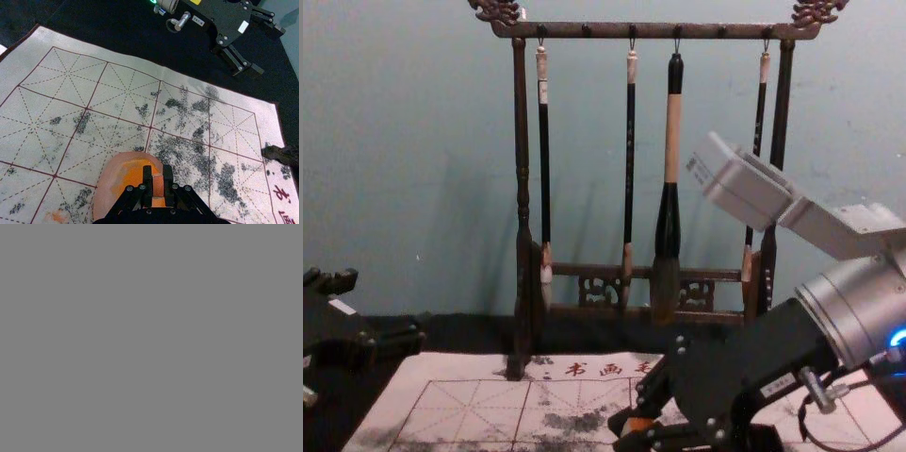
Distance of pixel (99,48) from camera < 690 mm? Return a boolean. Answer: true
What's the camera's distance to pixel (278,185)? Answer in a sentence. Answer: Pixel (278,185) lies at roughly 284 mm from the camera.
Could you figure out which of pixel (135,207) and the block at pixel (158,185) is farther away? Answer in a sentence. Answer: Comparing pixel (135,207) with the block at pixel (158,185), the object at greater depth is the block at pixel (158,185).
What's the distance to pixel (131,51) from the camera position? Answer in a sentence. Answer: From the lens, pixel (131,51) is about 358 mm away.
Tell me how far into the scene pixel (20,89) sits, measured from the camera. Answer in a sentence. Answer: From the lens, pixel (20,89) is about 259 mm away.
